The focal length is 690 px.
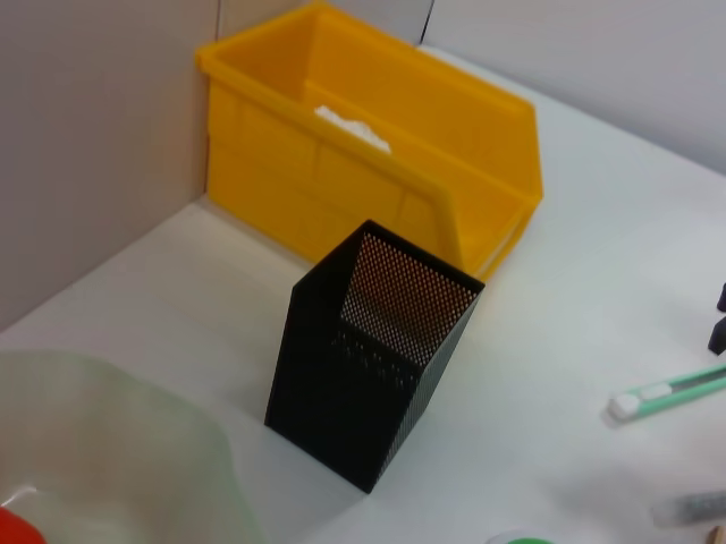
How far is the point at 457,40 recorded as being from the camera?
0.794 meters

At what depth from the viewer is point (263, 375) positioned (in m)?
0.416

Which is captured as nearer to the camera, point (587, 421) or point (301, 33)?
point (587, 421)

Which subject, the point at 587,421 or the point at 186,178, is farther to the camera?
the point at 186,178

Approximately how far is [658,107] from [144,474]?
655mm

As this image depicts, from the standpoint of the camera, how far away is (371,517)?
0.365 meters

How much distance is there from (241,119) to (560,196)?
32.1 centimetres

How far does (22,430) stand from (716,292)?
521mm

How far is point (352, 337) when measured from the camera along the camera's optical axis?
0.313 m

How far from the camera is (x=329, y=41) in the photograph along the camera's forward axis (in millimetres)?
528

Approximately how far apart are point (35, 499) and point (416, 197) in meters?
0.253

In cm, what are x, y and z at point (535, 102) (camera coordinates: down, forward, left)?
(-18.9, 76.1, -19.9)

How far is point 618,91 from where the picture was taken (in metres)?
0.753

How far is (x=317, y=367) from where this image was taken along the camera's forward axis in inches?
13.31

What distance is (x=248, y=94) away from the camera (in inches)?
16.83

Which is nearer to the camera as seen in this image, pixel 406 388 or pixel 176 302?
pixel 406 388

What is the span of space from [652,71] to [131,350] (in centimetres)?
60.4

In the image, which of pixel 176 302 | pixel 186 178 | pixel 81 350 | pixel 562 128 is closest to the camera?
pixel 81 350

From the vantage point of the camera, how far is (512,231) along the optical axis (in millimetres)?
496

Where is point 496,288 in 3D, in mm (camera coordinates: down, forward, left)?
(10, 521, -107)

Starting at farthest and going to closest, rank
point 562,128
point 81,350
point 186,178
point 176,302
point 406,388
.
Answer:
1. point 562,128
2. point 186,178
3. point 176,302
4. point 81,350
5. point 406,388

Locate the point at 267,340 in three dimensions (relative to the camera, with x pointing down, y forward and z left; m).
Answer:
(0.042, 0.436, 0.055)

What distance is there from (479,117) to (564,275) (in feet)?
0.482
